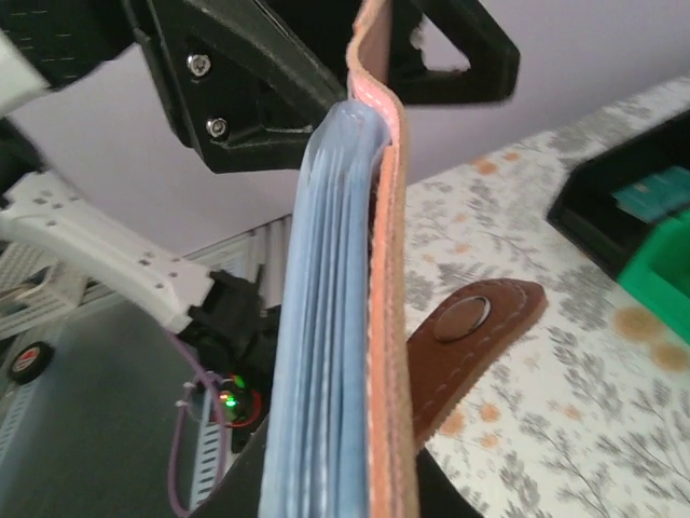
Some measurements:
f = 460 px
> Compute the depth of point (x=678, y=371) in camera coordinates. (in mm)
around 399 mm
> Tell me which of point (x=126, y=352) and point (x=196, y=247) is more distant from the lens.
point (x=196, y=247)
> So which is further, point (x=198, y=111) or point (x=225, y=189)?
point (x=225, y=189)
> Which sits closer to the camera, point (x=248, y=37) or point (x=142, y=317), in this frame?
point (x=248, y=37)
